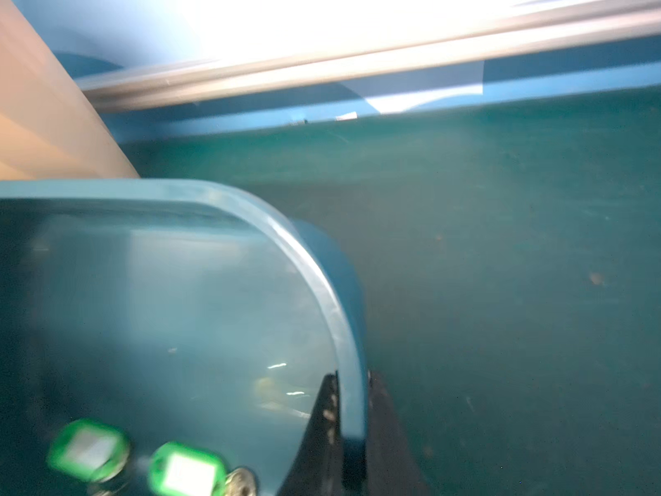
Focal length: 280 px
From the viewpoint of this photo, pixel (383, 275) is 21.1 cm away.
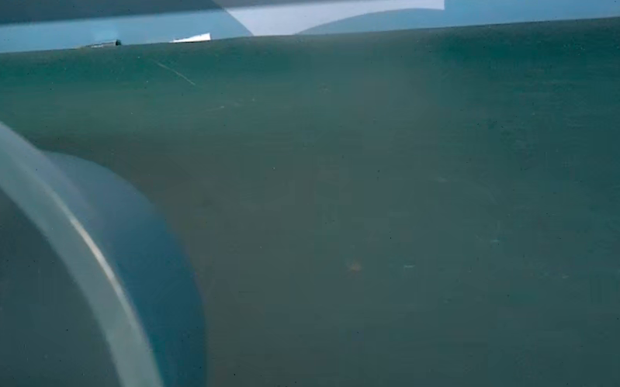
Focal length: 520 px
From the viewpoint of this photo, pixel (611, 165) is 28.2 cm away.
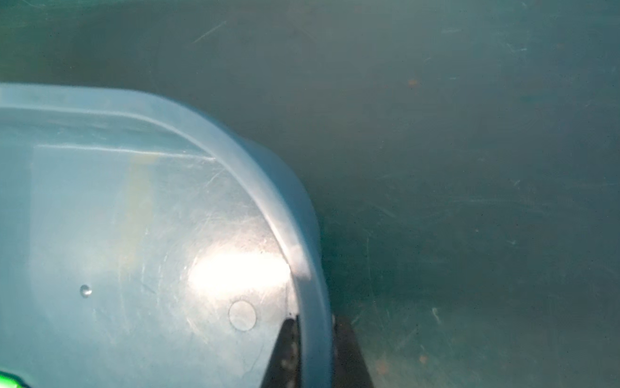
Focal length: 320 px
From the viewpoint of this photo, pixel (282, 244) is 7.7 cm away.
